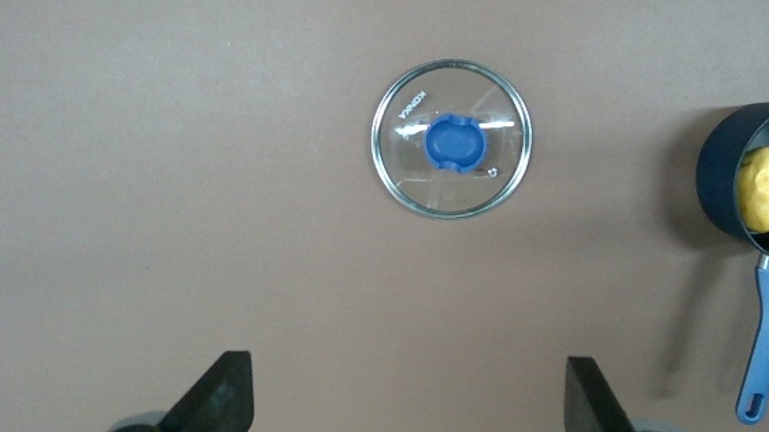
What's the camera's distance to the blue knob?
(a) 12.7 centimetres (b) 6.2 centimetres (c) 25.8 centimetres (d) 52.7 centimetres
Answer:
d
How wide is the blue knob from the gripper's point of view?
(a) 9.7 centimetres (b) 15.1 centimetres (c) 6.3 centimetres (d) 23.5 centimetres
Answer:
c
